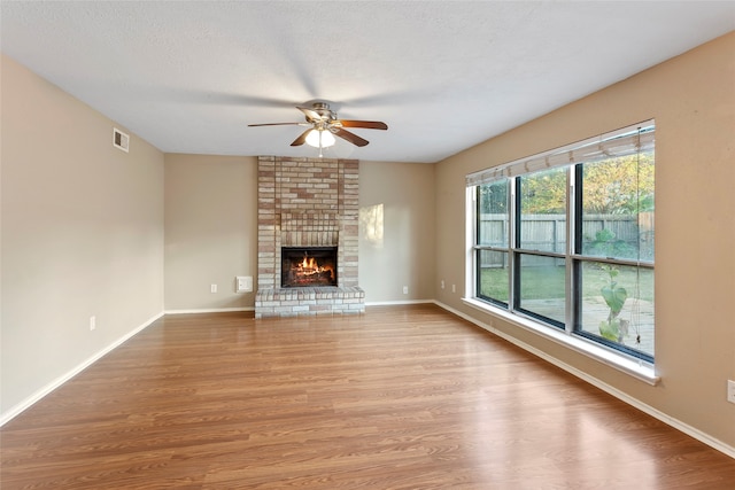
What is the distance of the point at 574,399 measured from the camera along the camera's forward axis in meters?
2.54

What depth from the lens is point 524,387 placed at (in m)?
2.75

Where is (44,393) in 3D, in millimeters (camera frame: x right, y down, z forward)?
(-2376, 1089, 2555)

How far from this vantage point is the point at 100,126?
3.31 metres

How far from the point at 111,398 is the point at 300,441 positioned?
1551 mm

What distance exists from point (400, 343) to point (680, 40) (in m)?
3.22

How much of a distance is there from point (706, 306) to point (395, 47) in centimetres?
240

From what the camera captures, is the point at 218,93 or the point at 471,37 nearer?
the point at 471,37

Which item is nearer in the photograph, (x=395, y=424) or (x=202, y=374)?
(x=395, y=424)

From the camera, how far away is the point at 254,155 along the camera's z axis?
5.15 metres

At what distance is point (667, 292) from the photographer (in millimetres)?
2254

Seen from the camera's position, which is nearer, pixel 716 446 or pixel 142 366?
pixel 716 446

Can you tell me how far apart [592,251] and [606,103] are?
1.18 meters

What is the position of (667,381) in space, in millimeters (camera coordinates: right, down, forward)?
(1940, 883, 2246)

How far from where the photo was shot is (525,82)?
101 inches

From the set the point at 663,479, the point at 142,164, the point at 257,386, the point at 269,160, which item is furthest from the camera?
the point at 269,160

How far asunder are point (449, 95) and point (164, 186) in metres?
4.22

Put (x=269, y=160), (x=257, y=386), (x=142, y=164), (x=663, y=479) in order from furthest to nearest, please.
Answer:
(x=269, y=160)
(x=142, y=164)
(x=257, y=386)
(x=663, y=479)

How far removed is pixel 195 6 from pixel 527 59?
6.38 ft

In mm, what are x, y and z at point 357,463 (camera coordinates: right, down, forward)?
(-52, 1165, 1855)

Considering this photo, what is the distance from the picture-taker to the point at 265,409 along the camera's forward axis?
7.88ft

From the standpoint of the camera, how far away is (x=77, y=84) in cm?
265

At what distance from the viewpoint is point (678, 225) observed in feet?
7.15
